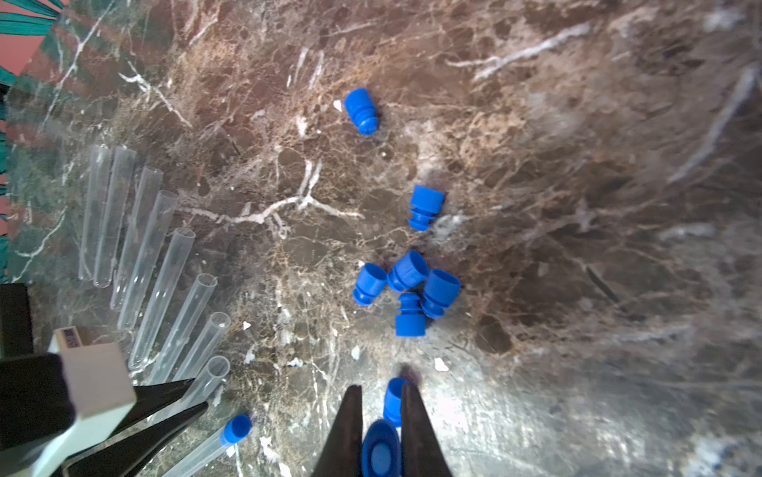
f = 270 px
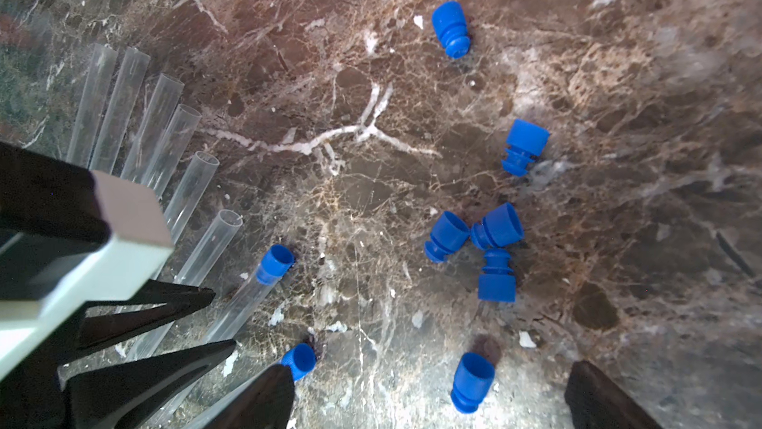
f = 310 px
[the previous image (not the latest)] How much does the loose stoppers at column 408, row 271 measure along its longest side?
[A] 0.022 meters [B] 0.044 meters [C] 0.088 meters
A
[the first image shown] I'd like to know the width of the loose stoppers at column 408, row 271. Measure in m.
0.015 meters
